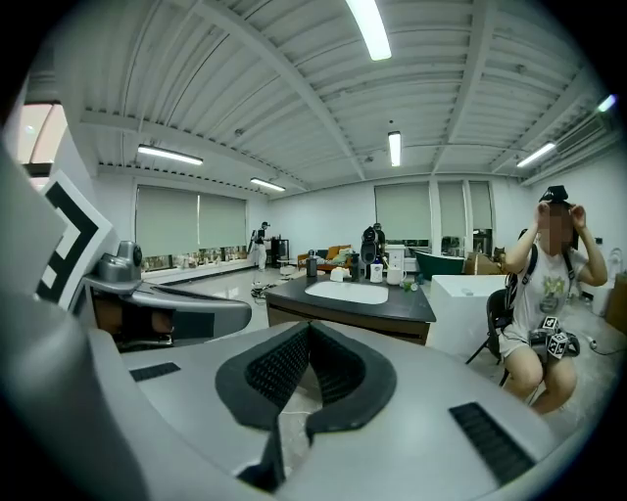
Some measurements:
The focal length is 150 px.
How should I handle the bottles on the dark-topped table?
Grip them gently around the middle and keep them upright so they don't tip or spill.
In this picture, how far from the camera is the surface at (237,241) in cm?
479 cm.
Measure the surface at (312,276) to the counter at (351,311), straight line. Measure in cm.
57 cm.
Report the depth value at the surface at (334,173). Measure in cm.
396 cm.
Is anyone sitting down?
Yes, on the right.
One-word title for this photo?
Workshop
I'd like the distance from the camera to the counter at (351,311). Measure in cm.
54 cm.
